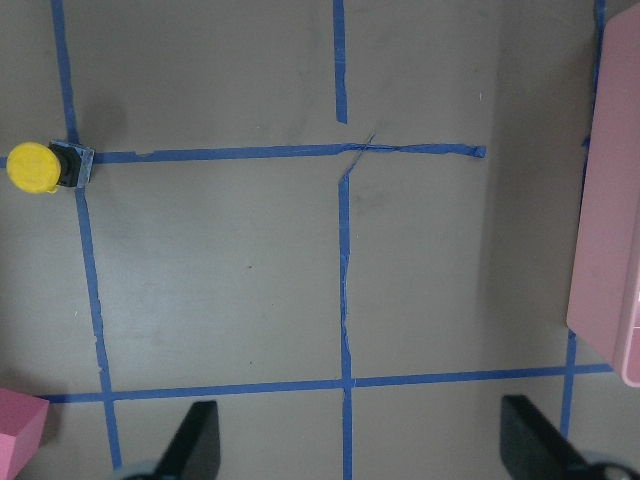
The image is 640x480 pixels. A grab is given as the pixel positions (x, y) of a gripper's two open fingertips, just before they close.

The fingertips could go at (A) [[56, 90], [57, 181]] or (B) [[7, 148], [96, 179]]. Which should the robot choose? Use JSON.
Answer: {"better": "B", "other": "finger_hits_object"}

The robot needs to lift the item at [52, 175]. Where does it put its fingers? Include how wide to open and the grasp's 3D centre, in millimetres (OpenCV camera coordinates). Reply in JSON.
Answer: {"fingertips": [[45, 128], [59, 203]], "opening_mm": 60, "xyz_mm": [-218, -61, 375]}

